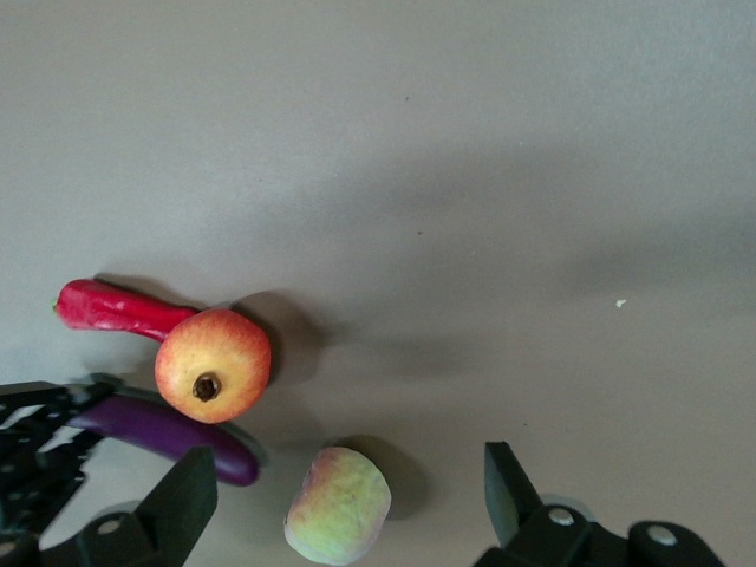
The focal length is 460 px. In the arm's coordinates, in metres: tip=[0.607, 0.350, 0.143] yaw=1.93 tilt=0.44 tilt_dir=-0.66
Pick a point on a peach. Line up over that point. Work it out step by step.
Peach: pixel (339, 506)
Where the gripper would land: (445, 308)
Offset right in the picture: about -0.055 m
Offset up in the picture: about -0.132 m
Picture right, in the arm's axes = (cos(yaw), sin(yaw)) = (cos(1.93), sin(1.93)) = (-0.352, 0.936)
Picture up, in the arm's axes = (-sin(yaw), cos(yaw)) = (-0.936, -0.352)
Move = offset right * picture right + offset up * picture up = -0.055 * (-0.352, 0.936) + (-0.132) * (-0.936, -0.352) = (0.143, -0.005) m
New position = tip + move = (0.607, 0.350) + (0.143, -0.005) = (0.750, 0.345) m
Distance to move = sqrt(0.143^2 + (-0.005)^2) = 0.143 m
Lined up already (within 0.02 m)? 0.143 >= 0.02, so no
